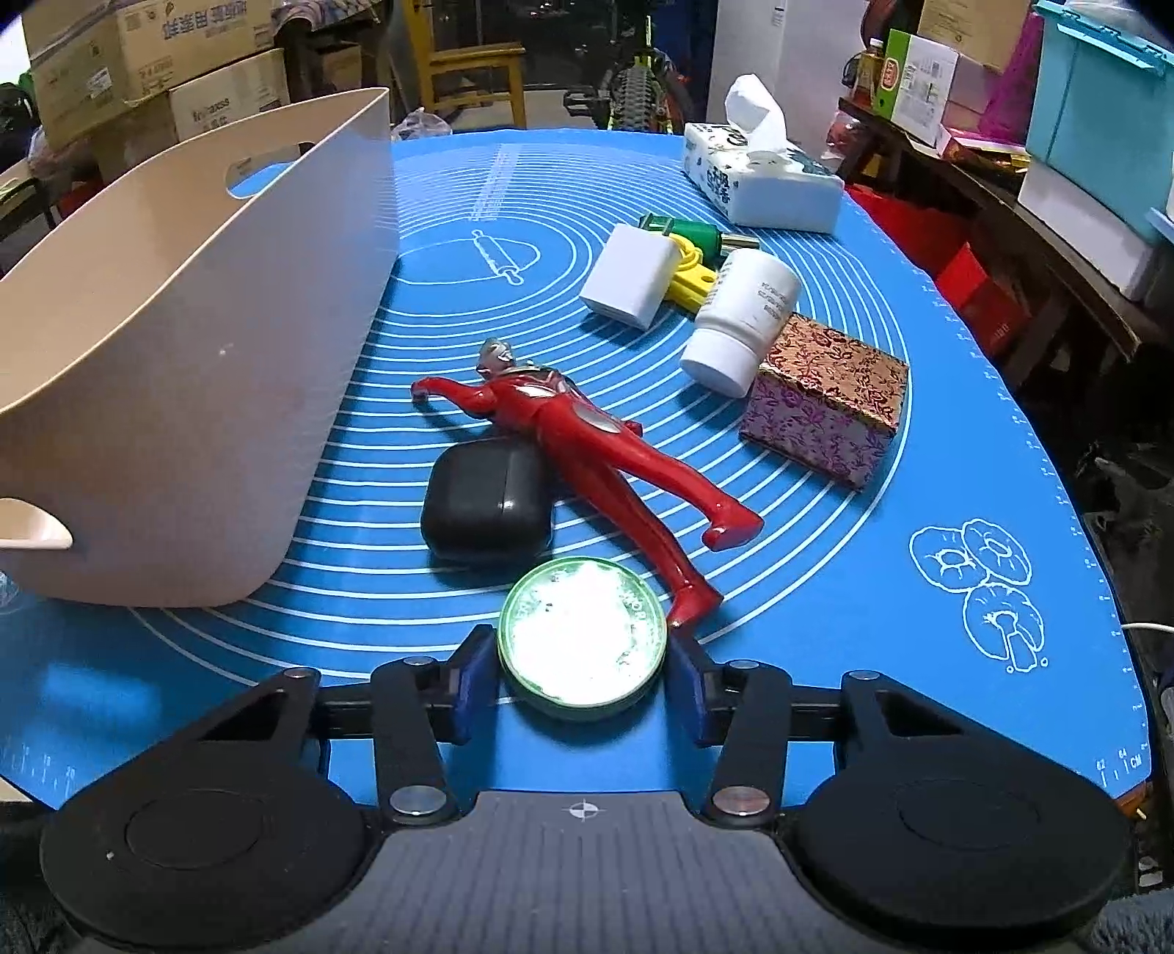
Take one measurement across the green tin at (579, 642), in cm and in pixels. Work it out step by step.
Real span ≈ 4.9 cm
Edge pixels: (570, 719), (591, 557)
Apparent span = sqrt((591 - 570)^2 + (719 - 557)^2) = 163 px
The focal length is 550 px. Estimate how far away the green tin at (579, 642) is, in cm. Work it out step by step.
Depth = focal length * real span / apparent span = 550 * 4.9 / 163 = 16.5 cm
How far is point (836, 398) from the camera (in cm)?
19.0
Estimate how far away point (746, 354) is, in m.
0.215
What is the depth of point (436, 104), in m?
1.541
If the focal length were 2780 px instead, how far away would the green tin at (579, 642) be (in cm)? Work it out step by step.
Depth = focal length * real span / apparent span = 2780 * 4.9 / 163 = 83.6 cm
